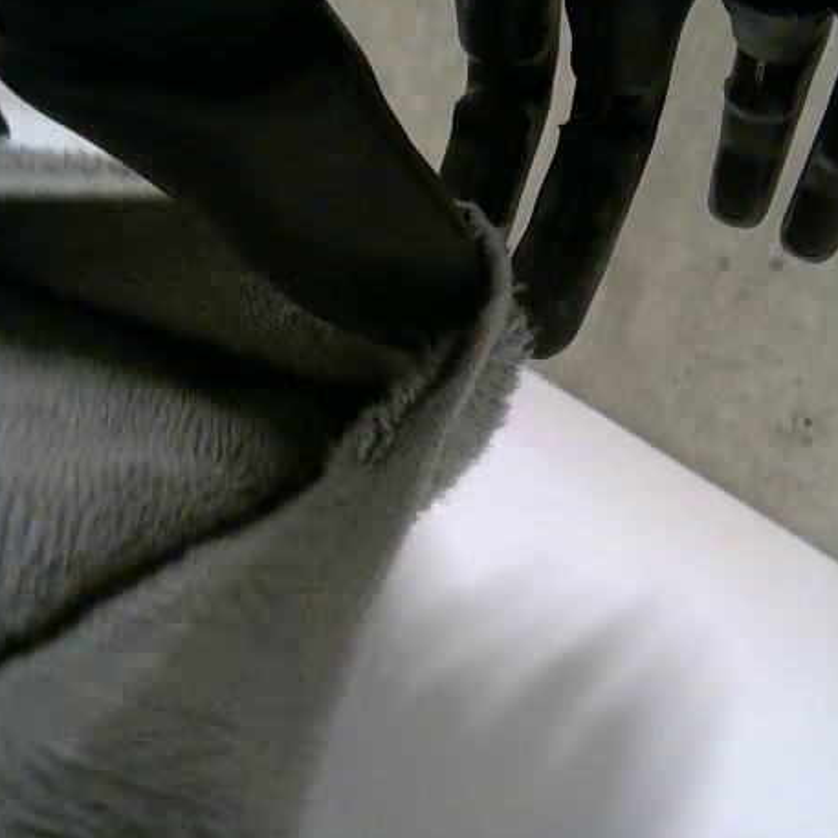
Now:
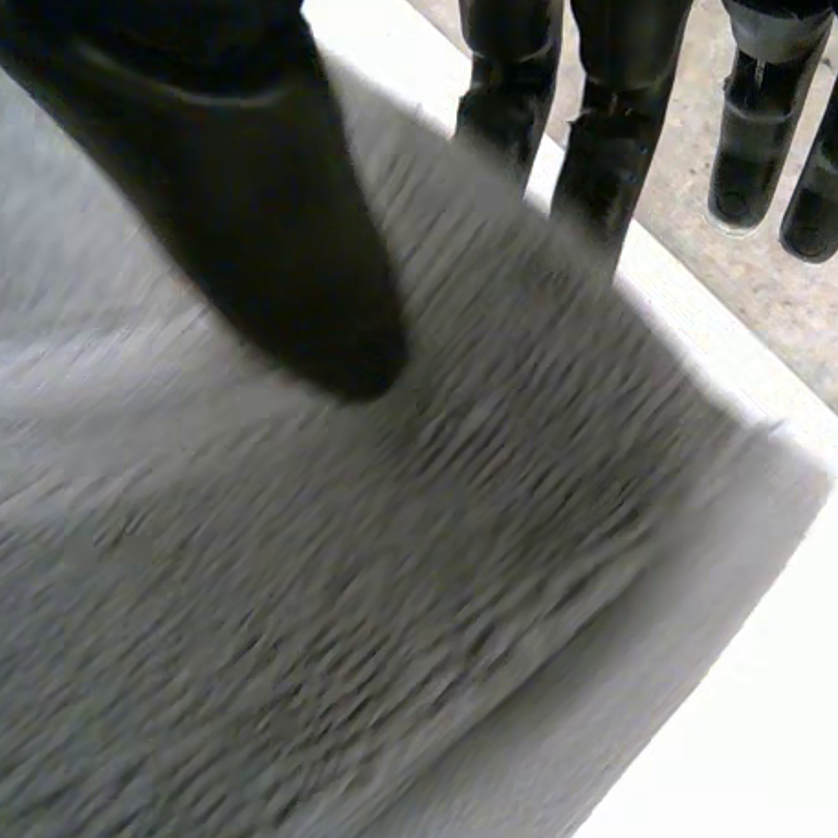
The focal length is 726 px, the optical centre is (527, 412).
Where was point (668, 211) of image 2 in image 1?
[661, 420]
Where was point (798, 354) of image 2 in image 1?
[826, 536]
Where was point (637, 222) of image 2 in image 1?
[633, 435]
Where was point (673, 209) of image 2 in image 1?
[666, 417]
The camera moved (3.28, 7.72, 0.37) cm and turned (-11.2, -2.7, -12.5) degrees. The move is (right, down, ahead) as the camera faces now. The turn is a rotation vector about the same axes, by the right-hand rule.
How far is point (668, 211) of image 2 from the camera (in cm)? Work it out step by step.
In image 1: (661, 420)
Lens distortion: small
Corrected for the turn = (661, 420) rotated by (11.2, 2.7, 12.5) degrees = (709, 311)
Shift in y = 311 - 211 = 100 px
Pixels from centre = 311 - 412 = -101 px
Depth = (focal length · move down - pixels from centre · move ahead) / shift = (726 · 7.72 - (-101) · 0.37) / 100 = (5604.72 - (-37.37)) / 100 = 5642.09 / 100 = 56.4 cm
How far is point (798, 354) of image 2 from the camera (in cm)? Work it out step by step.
In image 1: (826, 536)
Lens distortion: small
Corrected for the turn = (826, 536) rotated by (11.2, 2.7, 12.5) degrees = (841, 460)
Shift in y = 460 - 354 = 106 px
Pixels from centre = 460 - 412 = 48 px
Depth = (focal length · move down - pixels from centre · move ahead) / shift = (726 · 7.72 - 48 · 0.37) / 106 = (5604.72 - 17.76) / 106 = 5586.96 / 106 = 52.7 cm
